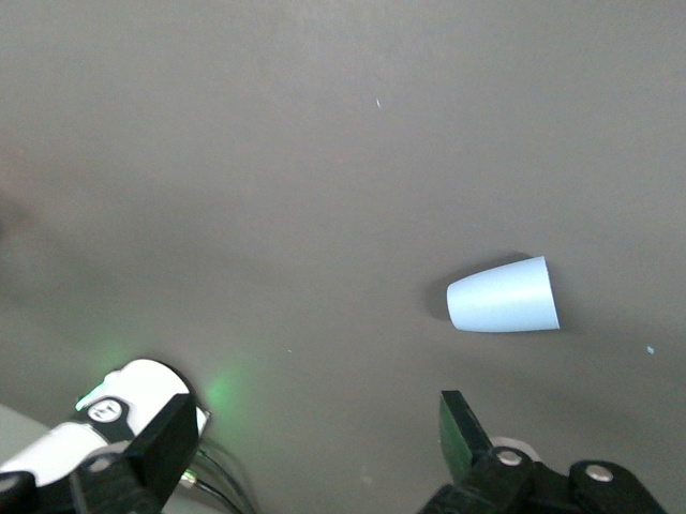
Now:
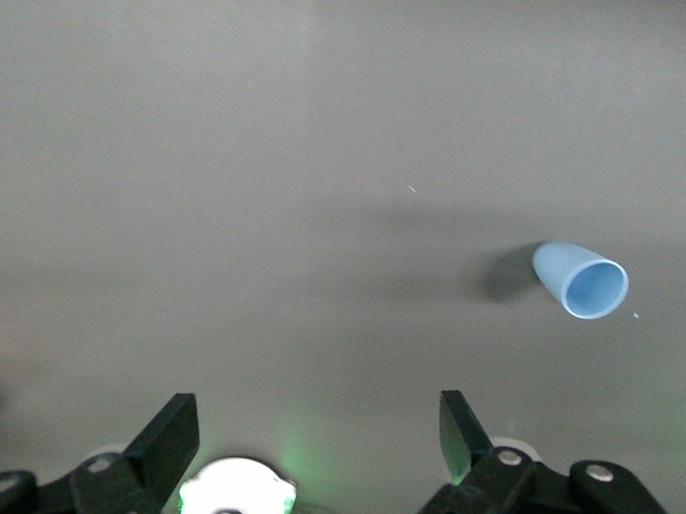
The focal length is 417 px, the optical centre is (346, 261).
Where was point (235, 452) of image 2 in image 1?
[162, 358]
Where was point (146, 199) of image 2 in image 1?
[129, 65]
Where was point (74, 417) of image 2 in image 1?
[40, 270]
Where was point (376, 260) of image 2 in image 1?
[330, 182]
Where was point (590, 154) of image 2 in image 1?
[614, 104]
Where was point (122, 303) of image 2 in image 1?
[94, 167]
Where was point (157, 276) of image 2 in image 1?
[125, 147]
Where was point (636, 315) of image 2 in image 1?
[650, 349]
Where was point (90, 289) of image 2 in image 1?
[72, 146]
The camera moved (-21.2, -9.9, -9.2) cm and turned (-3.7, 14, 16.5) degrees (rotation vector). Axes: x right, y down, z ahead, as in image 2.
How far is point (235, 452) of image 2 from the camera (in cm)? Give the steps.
Match in image 1: (162, 358)
Lens distortion: small
Without the rotation = (162, 358) rotated by (3.7, -14, -16.5) degrees = (68, 412)
Shift in x = 68 - 235 = -167 px
Pixels from centre = 68 - 346 = -278 px
Depth = (focal length × move right - pixels from centre × move ahead) / shift = (417 × (-21.2) - (-278) × (-9.2)) / (-167) = (-8840.4 - 2557.6) / (-167) = -11398 / (-167) = 68.3 cm
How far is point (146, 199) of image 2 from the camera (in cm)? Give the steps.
Match in image 1: (129, 65)
Lens distortion: small
Without the rotation = (129, 65) rotated by (3.7, -14, -16.5) degrees = (-100, 91)
Shift in x = -100 - 146 = -246 px
Pixels from centre = -100 - 346 = -446 px
Depth = (focal length × move right - pixels from centre × move ahead) / shift = (417 × (-21.2) - (-446) × (-9.2)) / (-246) = (-8840.4 - 4103.2) / (-246) = -12943.6 / (-246) = 52.6 cm
